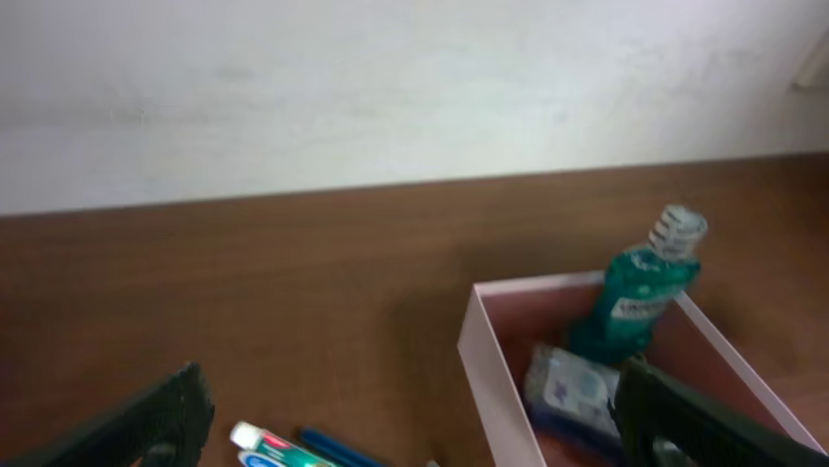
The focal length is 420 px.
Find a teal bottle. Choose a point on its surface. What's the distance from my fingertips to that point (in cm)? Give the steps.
Where the fingertips would meet: at (412, 384), depth: about 9.5 cm
Teal bottle: at (654, 270), depth: about 33.5 cm
Forward = object depth - fingertip depth = 33.5 - 9.5 = 24.0 cm
Right of the fingertips: about 19.2 cm
Down from the fingertips: about -0.5 cm
Distance = sqrt(forward^2 + right^2 + down^2) = sqrt(24.0^2 + 19.2^2 + (-0.5)^2) = 30.7 cm
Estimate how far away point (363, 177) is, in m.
0.61
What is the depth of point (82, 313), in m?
0.42
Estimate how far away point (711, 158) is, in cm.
76.8
